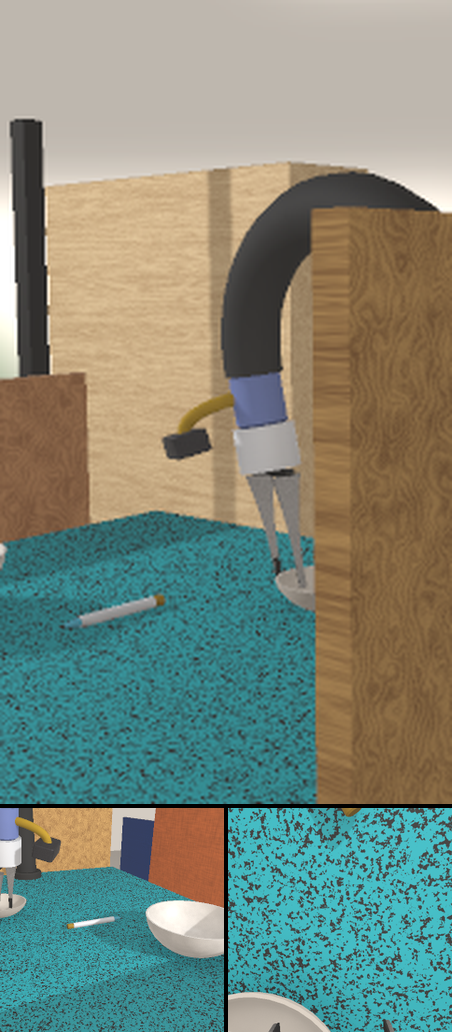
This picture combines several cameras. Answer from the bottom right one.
please estimate depth for point (319, 950)
(1) 231 millimetres (2) 103 millimetres (3) 154 millimetres (4) 69 millimetres
3
How far away does point (365, 956) sit from the point where this was shot?
(1) 214 millimetres (2) 106 millimetres (3) 150 millimetres (4) 303 millimetres
3
What depth would a depth sensor at the camera report for point (309, 913)?
(1) 150 millimetres (2) 85 millimetres
1
depth of point (299, 954)
(1) 233 millimetres (2) 157 millimetres
2
Along the viewing direction, how far away is point (297, 974)?
(1) 160 millimetres (2) 98 millimetres
1
Work out how far point (316, 903) is from the camera's viewpoint.
(1) 149 millimetres (2) 289 millimetres
1
